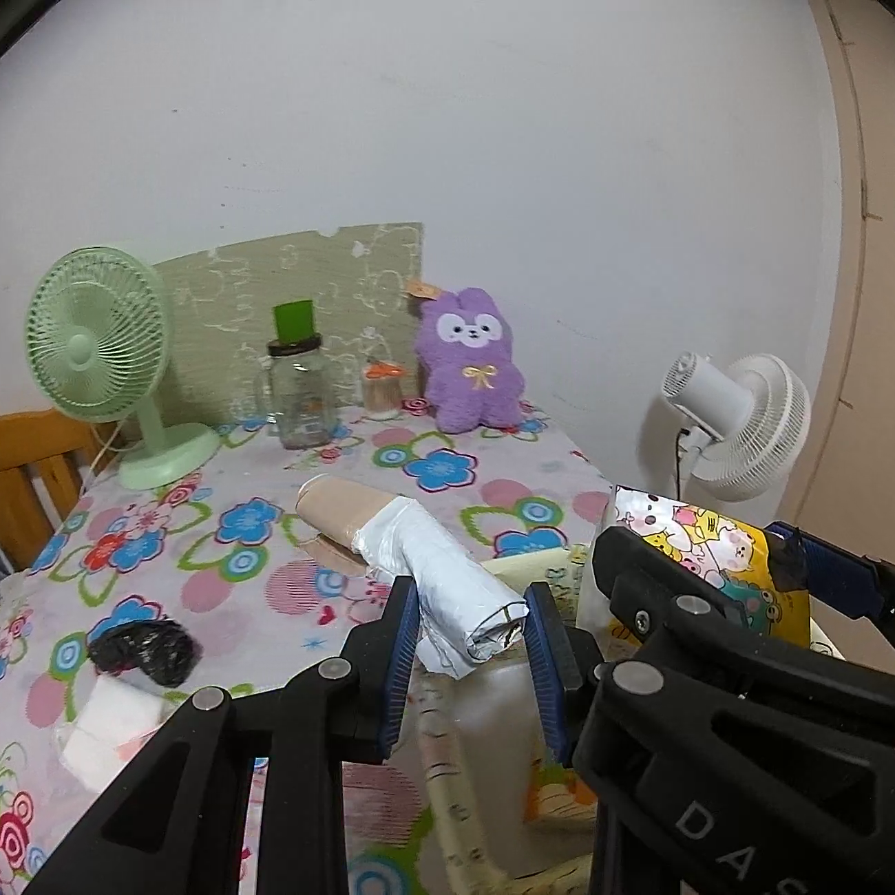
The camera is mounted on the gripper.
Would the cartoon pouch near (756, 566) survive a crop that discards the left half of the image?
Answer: yes
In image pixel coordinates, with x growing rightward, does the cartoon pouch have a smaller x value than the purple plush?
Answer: no
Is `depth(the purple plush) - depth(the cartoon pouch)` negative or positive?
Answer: positive
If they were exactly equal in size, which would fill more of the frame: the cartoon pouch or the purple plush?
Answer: the cartoon pouch
